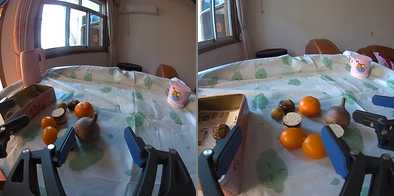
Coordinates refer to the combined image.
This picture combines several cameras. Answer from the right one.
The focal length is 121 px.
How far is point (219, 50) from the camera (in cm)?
158.0
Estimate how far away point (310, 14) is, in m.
2.012
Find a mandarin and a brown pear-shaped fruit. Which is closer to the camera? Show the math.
Mandarin: at (309, 106), depth ≈ 23.0 cm
Brown pear-shaped fruit: at (337, 116), depth ≈ 18.3 cm
Compare the depths: 18.3 < 23.0
Closer: brown pear-shaped fruit
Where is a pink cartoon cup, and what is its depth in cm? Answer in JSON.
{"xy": [360, 68], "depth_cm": 39.9}
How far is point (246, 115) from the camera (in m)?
0.234
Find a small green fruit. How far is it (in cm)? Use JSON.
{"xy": [277, 113], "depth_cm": 23.3}
